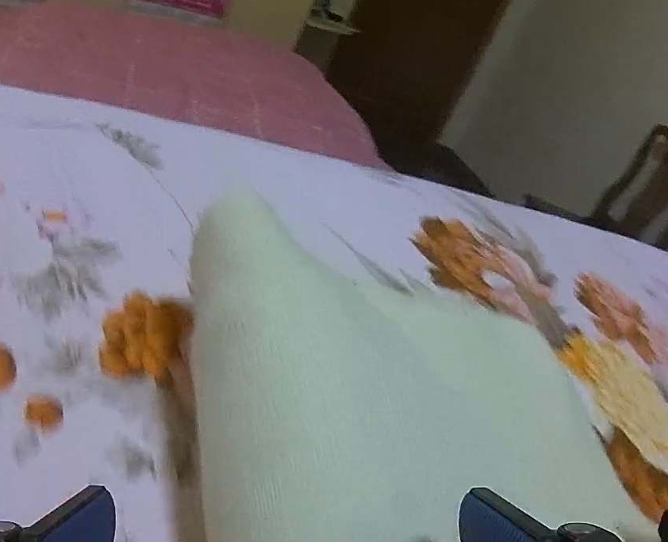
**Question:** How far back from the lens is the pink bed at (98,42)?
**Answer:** about 1.38 m

